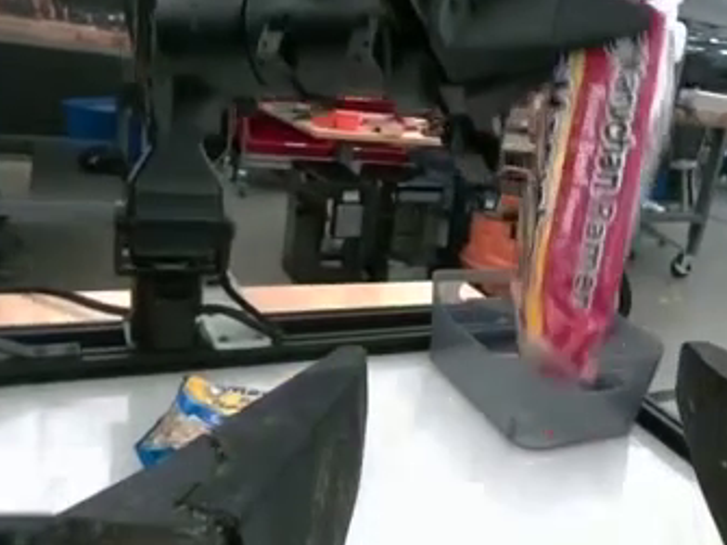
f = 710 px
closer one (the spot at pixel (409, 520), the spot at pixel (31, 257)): the spot at pixel (409, 520)
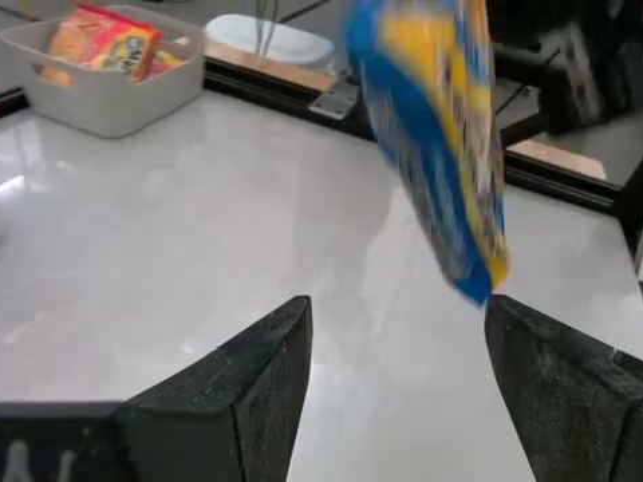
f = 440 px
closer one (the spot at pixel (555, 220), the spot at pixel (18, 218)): the spot at pixel (18, 218)
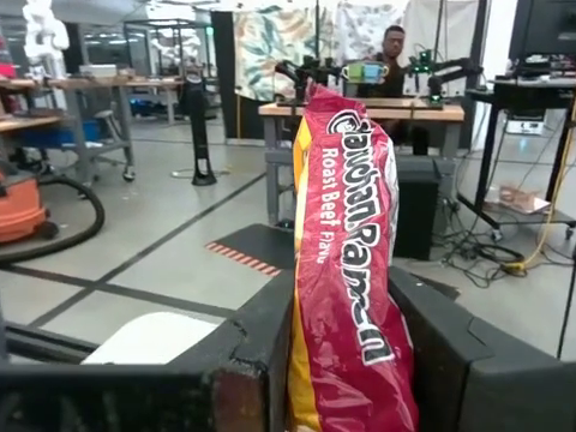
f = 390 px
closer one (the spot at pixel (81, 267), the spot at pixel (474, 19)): the spot at pixel (81, 267)
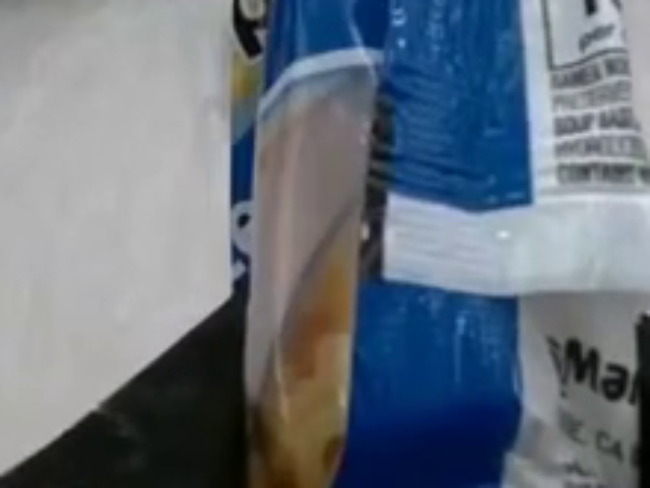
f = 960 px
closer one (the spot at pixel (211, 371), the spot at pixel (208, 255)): the spot at pixel (211, 371)
